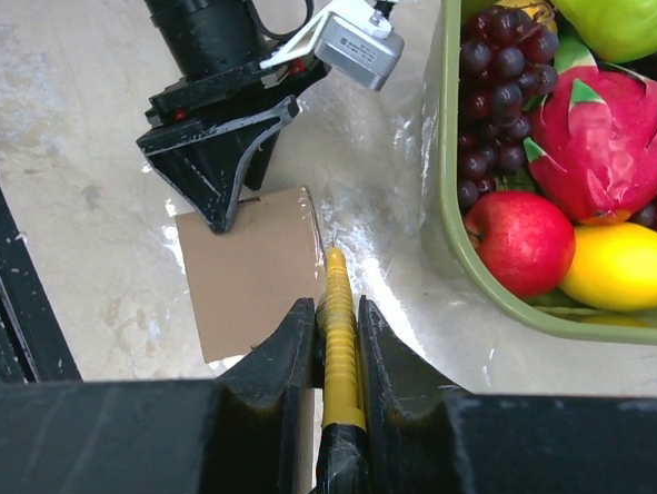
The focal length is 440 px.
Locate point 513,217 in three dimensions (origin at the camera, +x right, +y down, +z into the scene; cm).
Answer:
(12.1, -1.9, 28.3)

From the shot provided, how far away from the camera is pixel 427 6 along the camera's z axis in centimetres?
40.5

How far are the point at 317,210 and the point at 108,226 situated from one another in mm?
184

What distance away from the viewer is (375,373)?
0.09 metres

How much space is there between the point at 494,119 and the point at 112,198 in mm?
321

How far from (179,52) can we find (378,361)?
0.24 metres

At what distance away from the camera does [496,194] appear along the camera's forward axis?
305 mm

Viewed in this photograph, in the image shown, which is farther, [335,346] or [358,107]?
[358,107]

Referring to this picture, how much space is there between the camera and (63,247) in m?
0.39

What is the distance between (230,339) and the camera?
31.1cm

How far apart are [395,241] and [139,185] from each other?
231 millimetres

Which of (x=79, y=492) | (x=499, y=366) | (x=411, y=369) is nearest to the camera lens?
(x=79, y=492)

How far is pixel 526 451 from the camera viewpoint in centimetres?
3.1

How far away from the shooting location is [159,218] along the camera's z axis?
1.269ft

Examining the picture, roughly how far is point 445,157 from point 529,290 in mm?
124

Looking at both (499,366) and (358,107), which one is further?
(358,107)

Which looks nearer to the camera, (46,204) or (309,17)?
(309,17)

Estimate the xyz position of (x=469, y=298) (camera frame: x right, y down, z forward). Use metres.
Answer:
(0.121, 0.044, 0.369)

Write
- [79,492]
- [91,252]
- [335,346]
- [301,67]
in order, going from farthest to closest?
[91,252], [301,67], [335,346], [79,492]

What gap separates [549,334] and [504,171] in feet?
0.54

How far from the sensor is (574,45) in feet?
1.01

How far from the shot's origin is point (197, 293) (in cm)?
31.6

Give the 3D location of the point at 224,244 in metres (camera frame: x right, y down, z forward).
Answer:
(-0.076, -0.002, 0.320)
